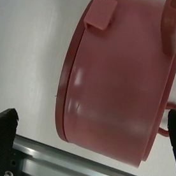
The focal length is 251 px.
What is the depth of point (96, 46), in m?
0.163
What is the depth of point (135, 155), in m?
0.176
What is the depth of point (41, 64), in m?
0.333
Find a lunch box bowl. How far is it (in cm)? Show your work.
Location: (116, 85)
Endpoints: (66, 56), (175, 73)
Apparent size = √((175 - 66)² + (73 - 56)²) = 110 px
Actual size ≈ 7.4 cm
Distance = focal length · actual size / apparent size = 251 · 7.4 / 110 = 16.9 cm
